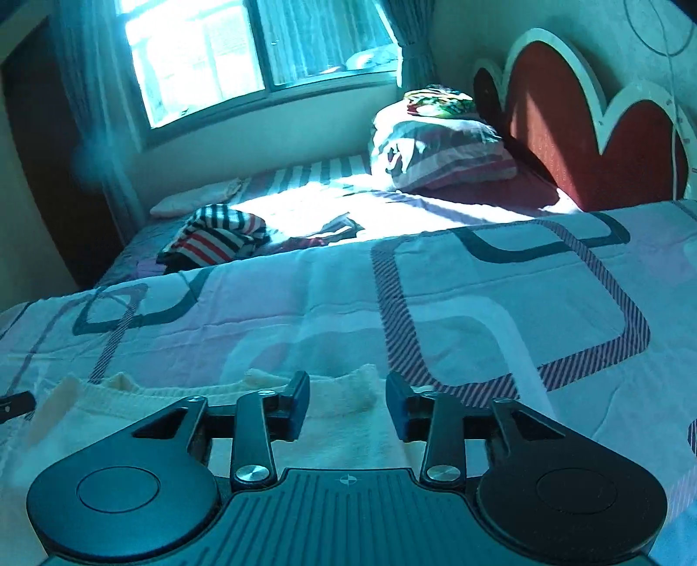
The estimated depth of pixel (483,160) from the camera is 1.02 m.
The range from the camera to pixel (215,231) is 0.82 m.
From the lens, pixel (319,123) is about 1.62 m away.
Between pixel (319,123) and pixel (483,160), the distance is 1.01 m.
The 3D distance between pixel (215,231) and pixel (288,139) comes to 1.11 m.
